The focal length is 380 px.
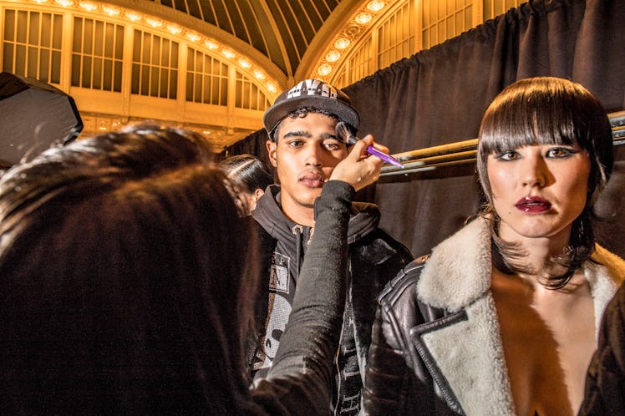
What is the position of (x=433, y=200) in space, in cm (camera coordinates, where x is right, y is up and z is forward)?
(78, 5, 245)

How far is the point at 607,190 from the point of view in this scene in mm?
1405

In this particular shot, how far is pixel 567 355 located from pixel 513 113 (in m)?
0.64

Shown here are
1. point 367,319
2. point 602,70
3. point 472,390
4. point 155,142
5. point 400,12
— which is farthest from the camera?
point 400,12

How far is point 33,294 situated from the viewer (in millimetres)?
341

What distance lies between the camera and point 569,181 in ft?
2.96

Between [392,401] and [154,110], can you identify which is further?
[154,110]

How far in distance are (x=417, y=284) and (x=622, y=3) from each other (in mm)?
1569

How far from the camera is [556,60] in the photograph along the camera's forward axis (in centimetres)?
184

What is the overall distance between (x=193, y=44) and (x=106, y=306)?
8665mm

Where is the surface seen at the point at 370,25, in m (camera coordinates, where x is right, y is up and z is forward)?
(0.99, 3.11, 6.46)

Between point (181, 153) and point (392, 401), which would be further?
point (392, 401)

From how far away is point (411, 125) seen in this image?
8.96ft

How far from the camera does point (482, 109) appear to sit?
2195 mm

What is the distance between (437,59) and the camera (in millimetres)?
2492

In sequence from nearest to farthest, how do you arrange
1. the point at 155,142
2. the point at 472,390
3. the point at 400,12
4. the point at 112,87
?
the point at 155,142 → the point at 472,390 → the point at 400,12 → the point at 112,87

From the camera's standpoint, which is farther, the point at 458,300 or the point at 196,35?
the point at 196,35

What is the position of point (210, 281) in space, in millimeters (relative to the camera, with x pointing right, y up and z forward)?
(-120, -86, 442)

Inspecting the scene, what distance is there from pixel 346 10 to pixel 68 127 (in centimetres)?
721

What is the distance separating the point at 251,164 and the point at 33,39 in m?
7.19

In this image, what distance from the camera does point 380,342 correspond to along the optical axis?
1061 mm

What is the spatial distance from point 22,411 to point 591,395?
3.69 feet

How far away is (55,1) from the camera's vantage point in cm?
691
